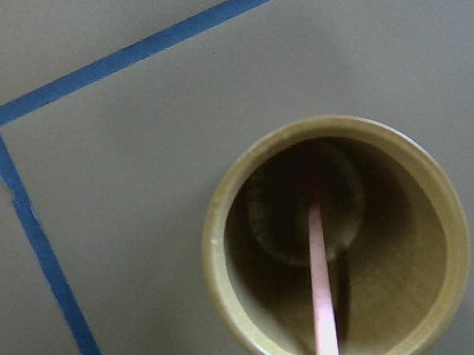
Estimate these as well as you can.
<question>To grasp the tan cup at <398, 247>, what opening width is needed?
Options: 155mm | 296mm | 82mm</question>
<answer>82mm</answer>
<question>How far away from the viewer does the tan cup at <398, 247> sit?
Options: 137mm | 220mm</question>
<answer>220mm</answer>
